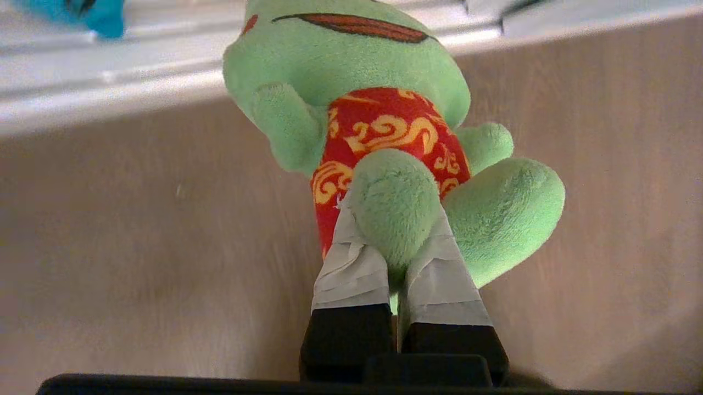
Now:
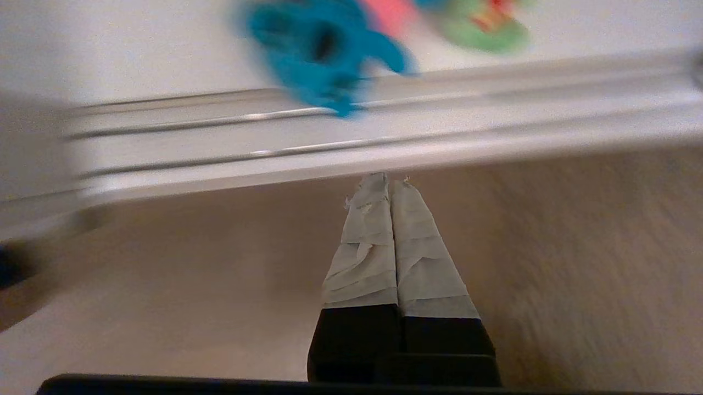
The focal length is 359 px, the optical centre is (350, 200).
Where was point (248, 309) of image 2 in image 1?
[71, 274]
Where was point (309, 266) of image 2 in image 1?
[136, 218]
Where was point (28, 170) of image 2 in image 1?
out of view
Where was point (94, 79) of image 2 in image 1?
out of view
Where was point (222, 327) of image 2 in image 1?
[41, 299]
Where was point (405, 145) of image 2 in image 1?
[206, 78]
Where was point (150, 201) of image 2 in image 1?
out of view
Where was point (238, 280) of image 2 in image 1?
[52, 245]
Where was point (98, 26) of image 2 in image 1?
out of view
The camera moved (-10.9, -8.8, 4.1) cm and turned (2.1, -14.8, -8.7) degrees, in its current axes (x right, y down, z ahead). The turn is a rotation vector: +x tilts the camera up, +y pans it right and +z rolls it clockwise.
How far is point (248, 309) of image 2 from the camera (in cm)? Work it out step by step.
Match in image 1: (71, 274)
Lens distortion: small
Without the rotation = (71, 274) rotated by (-2.1, 14.8, 8.7) degrees = (189, 245)
Parallax in y = 245 − 309 = -64 px
Pixels from centre = 245 − 200 = 45 px
Depth = (focal length × move down − pixels from centre × move ahead) ÷ parallax = (359 × (-8.8) − 45 × 4.1) ÷ (-64) = (-3159.2 − 184.5) ÷ (-64) = -3343.7 ÷ (-64) = 52.2 cm
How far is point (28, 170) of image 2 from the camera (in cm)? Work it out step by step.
Match in image 1: out of view, so can't triangulate
Depth ≈ 32.0 cm
